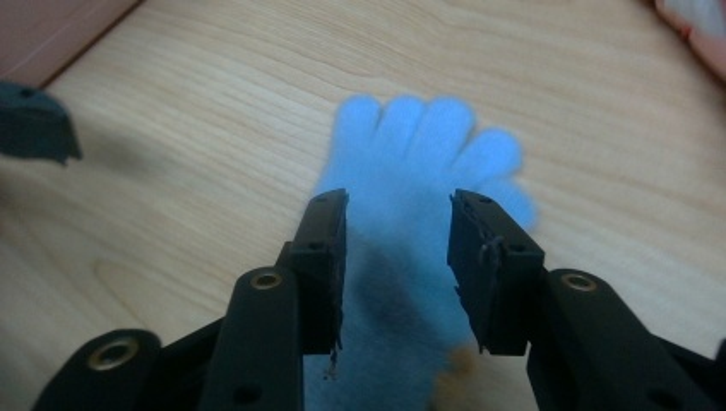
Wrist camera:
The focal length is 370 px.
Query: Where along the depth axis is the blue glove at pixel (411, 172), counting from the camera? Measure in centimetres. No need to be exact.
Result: 13 cm
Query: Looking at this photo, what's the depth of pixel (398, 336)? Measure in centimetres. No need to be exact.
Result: 12 cm
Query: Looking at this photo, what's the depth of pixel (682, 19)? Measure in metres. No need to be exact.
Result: 0.16 m
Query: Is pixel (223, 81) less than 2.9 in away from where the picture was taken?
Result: no
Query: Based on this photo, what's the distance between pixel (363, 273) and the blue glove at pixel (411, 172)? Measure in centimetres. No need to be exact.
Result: 4 cm
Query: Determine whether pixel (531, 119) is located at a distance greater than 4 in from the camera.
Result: yes
